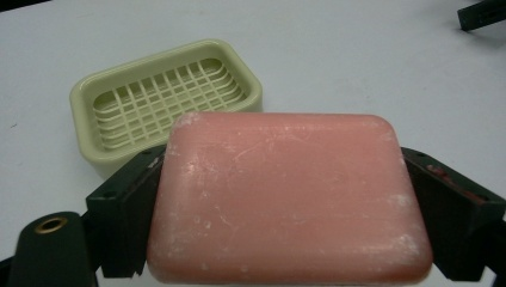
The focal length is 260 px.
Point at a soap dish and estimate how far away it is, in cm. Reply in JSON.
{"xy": [130, 98], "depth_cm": 19.6}
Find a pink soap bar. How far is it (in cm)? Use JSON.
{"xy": [287, 208], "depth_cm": 6.6}
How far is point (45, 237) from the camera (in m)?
0.06
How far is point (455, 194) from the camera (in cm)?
6.4
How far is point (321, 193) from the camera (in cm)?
6.8
